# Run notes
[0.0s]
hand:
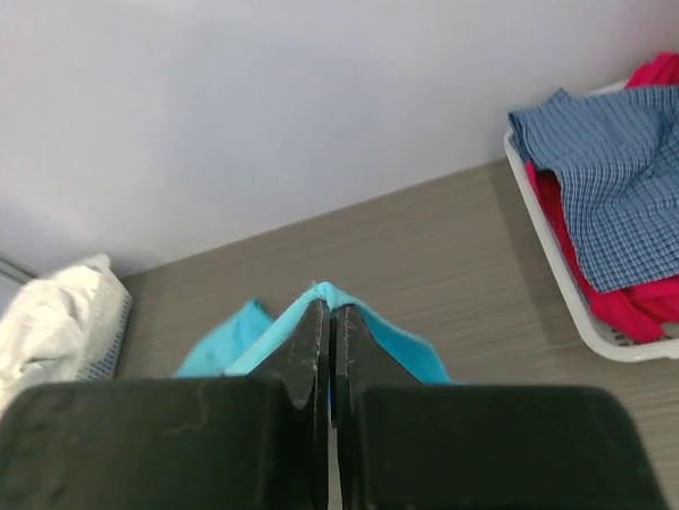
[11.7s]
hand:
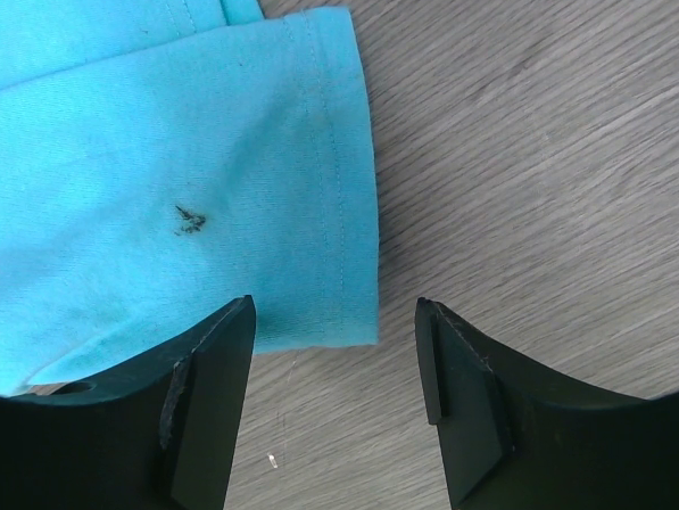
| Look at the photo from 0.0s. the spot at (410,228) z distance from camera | 0.706 m |
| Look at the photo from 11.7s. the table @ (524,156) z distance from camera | 0.144 m |
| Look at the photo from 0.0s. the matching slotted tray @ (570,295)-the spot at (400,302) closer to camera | the matching slotted tray @ (570,295) |
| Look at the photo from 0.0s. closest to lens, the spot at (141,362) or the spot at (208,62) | the spot at (208,62) |
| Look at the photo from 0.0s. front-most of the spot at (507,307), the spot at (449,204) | the spot at (507,307) |
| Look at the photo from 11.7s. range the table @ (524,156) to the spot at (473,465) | 0.098 m |
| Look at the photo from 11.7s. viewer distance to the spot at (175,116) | 0.149 m |
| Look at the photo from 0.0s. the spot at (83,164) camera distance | 0.695 m |
